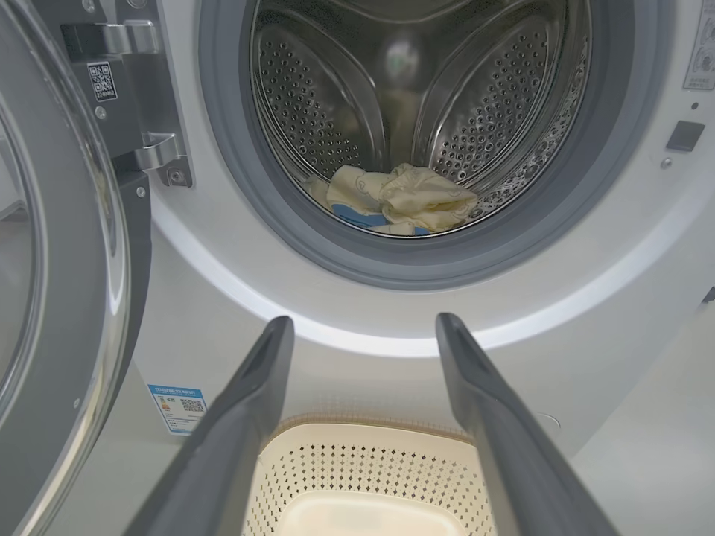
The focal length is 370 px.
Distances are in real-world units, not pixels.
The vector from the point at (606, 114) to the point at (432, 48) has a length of 31 centimetres.
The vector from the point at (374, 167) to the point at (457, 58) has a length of 18 centimetres.
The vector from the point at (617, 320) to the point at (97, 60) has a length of 42 centimetres.
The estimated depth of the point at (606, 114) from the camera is 25 centimetres.
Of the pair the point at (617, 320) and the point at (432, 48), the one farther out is the point at (432, 48).
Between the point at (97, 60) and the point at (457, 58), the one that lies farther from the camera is the point at (457, 58).
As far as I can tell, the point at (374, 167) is 55 centimetres from the camera.
